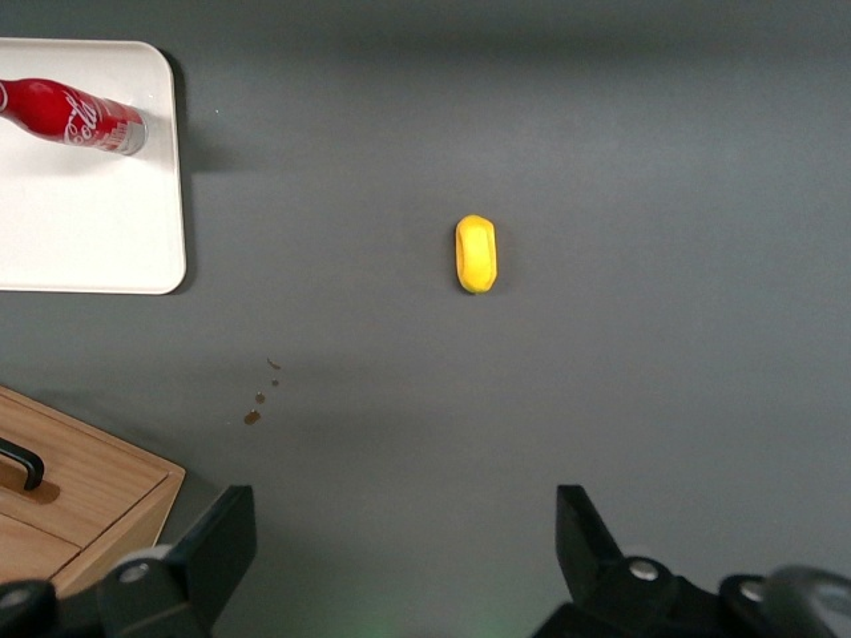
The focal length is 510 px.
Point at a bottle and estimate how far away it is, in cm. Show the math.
Position in the image: (67, 116)
Endpoints: (62, 142), (79, 89)
Size in pixels = √((79 − 62)² + (142 − 89)²) = 56 px
True size ≈ 5.2 cm
Depth = focal length × true size / size in pixels = 510 × 5.2 / 56 = 47.4 cm
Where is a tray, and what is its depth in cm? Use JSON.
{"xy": [93, 226], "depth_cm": 57.3}
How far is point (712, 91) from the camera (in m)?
0.546
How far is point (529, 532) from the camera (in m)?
0.646
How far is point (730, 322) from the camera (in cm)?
59.4
